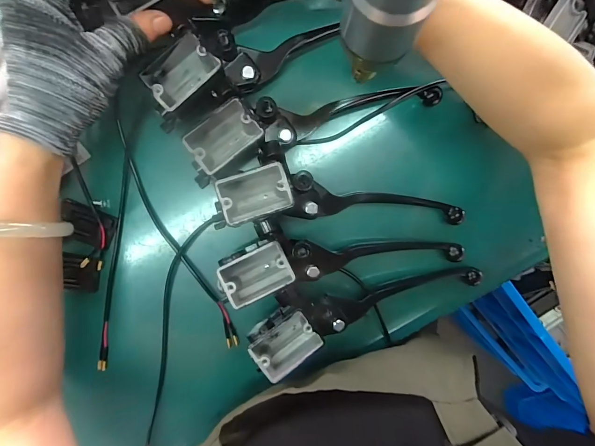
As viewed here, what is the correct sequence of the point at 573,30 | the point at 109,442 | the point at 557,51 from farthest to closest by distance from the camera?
1. the point at 109,442
2. the point at 573,30
3. the point at 557,51

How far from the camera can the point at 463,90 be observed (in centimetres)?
26.0

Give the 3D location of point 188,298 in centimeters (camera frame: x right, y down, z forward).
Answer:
(-10.6, 7.4, 33.7)

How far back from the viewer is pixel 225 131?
275 mm

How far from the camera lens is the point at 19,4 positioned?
0.638ft

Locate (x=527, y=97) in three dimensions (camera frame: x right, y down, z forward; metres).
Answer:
(0.154, -0.084, 0.232)

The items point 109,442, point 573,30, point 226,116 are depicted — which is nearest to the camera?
point 226,116

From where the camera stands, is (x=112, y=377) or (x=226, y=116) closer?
(x=226, y=116)

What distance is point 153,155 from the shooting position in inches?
12.58

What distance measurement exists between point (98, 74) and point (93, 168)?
0.130 m

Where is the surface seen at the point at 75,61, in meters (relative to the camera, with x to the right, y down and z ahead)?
(-0.136, -0.099, 0.212)

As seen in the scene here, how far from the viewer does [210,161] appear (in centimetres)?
27.4

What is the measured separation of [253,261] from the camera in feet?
0.964

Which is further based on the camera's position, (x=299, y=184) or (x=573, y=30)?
(x=573, y=30)

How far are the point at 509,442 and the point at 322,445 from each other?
0.392ft

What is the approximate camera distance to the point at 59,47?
0.207 metres

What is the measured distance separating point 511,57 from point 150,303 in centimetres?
37.5

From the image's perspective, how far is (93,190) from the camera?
332mm

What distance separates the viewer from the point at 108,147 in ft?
1.084

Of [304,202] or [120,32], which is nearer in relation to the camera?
[120,32]

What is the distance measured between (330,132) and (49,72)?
0.207 meters

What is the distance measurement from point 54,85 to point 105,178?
0.452 ft

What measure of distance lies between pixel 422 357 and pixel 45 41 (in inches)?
13.74
